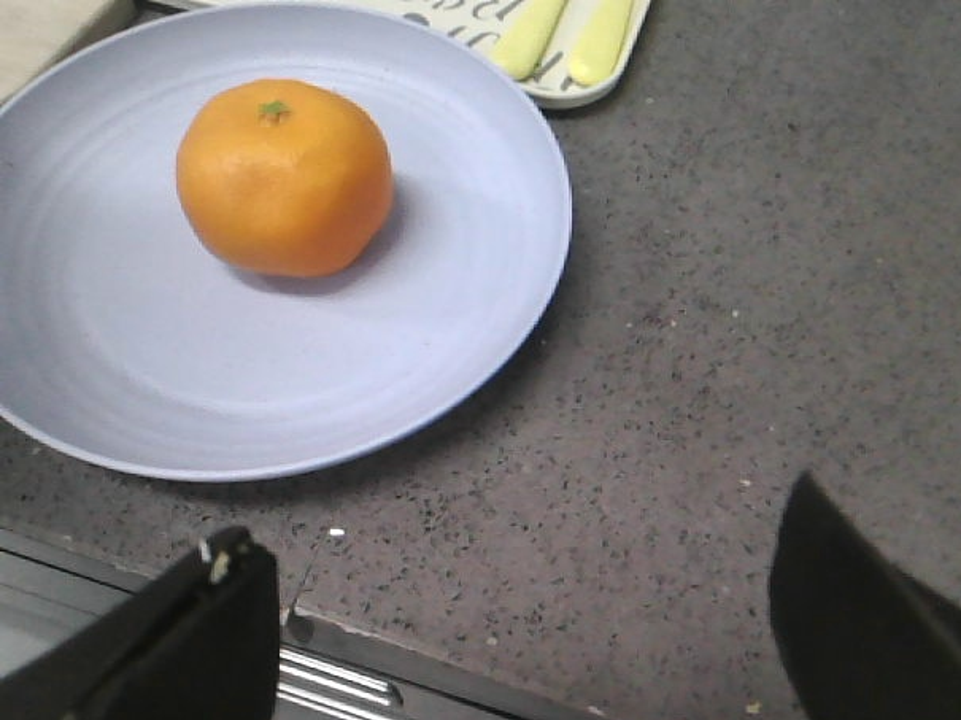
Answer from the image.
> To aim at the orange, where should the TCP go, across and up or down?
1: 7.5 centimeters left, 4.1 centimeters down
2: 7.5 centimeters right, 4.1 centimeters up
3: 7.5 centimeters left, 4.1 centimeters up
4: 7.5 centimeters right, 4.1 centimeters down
3
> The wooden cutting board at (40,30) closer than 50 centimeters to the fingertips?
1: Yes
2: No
1
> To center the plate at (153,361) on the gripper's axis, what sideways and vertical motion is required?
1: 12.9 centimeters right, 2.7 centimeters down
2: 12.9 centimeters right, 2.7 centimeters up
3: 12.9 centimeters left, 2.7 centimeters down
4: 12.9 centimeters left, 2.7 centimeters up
3
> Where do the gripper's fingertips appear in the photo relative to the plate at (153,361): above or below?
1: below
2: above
1
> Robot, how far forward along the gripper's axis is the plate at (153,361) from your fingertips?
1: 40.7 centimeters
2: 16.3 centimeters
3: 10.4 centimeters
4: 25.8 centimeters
2
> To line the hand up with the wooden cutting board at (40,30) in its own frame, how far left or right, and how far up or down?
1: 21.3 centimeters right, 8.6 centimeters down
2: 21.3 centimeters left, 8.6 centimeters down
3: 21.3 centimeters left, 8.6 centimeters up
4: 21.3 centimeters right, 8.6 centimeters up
3
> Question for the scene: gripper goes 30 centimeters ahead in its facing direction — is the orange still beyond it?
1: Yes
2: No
2
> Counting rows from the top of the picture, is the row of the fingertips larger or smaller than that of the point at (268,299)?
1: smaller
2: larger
2
